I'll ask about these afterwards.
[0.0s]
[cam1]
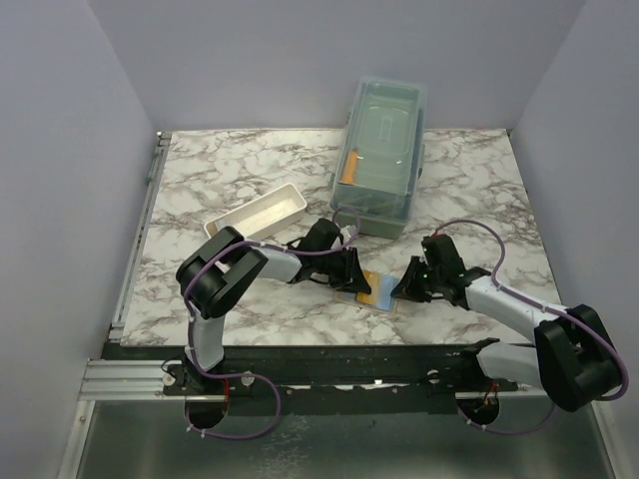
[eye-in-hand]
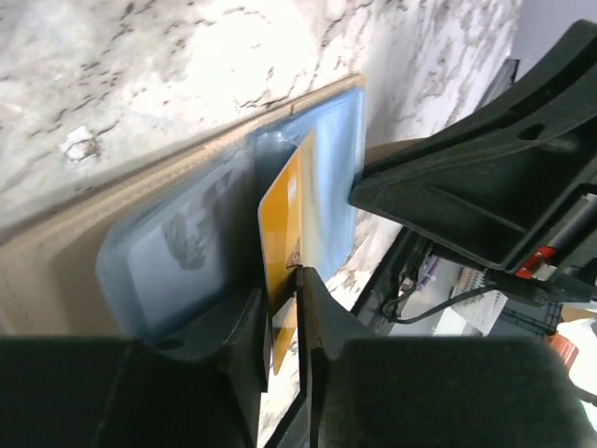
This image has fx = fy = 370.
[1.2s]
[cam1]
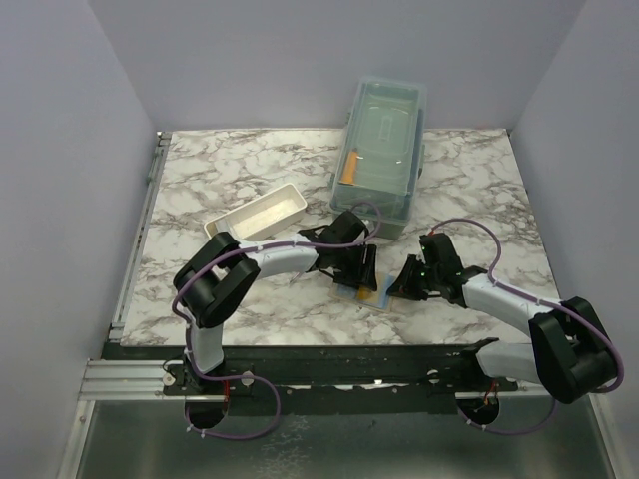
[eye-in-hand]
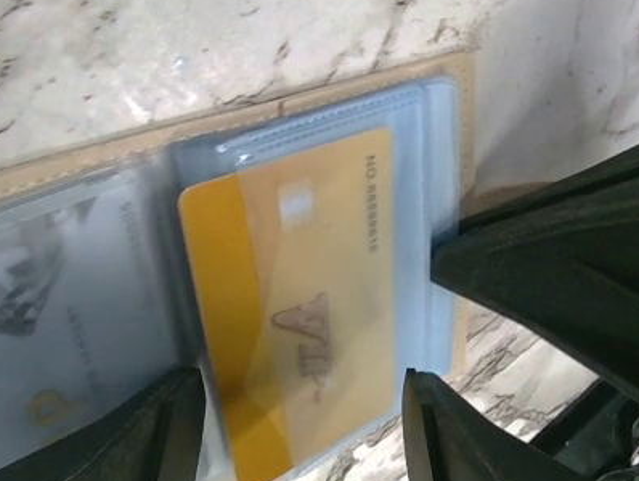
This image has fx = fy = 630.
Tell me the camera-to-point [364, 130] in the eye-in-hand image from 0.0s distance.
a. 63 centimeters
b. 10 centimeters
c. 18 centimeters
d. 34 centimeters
c
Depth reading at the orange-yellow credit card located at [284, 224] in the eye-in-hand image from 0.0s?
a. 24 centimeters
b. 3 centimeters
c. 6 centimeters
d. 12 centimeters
d
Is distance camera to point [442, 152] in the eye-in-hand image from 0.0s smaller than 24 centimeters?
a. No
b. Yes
b
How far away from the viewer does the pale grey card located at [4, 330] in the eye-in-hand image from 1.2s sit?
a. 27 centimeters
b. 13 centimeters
b
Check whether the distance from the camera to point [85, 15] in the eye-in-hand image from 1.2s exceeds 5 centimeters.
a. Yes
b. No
a
